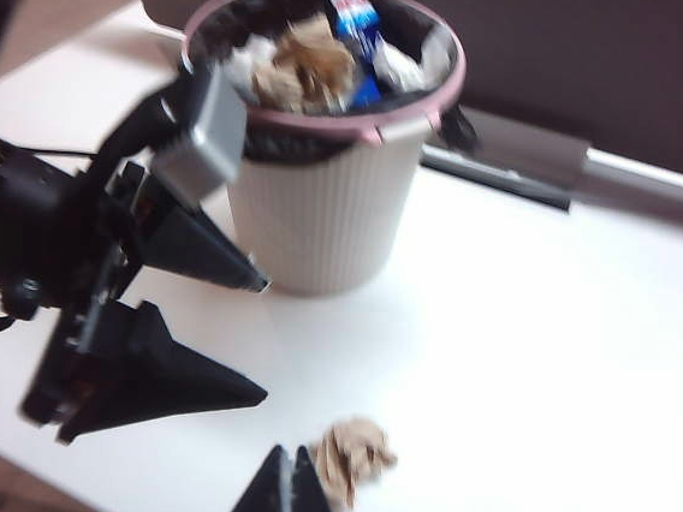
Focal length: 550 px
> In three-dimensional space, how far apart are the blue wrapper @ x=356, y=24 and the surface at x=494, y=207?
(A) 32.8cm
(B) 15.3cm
(A) 32.8cm
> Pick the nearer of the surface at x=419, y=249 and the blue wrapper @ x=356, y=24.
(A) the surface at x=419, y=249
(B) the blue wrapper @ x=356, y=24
(B) the blue wrapper @ x=356, y=24
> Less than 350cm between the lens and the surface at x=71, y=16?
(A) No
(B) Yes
(B) Yes
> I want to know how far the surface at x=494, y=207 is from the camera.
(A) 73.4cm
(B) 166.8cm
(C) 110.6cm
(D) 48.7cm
(A) 73.4cm
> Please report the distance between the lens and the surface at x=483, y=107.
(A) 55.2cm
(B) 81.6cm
(B) 81.6cm
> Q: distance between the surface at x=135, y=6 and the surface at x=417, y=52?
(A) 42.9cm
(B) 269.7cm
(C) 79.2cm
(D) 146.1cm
(C) 79.2cm
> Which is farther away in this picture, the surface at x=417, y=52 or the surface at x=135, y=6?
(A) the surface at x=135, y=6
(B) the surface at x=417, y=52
(A) the surface at x=135, y=6
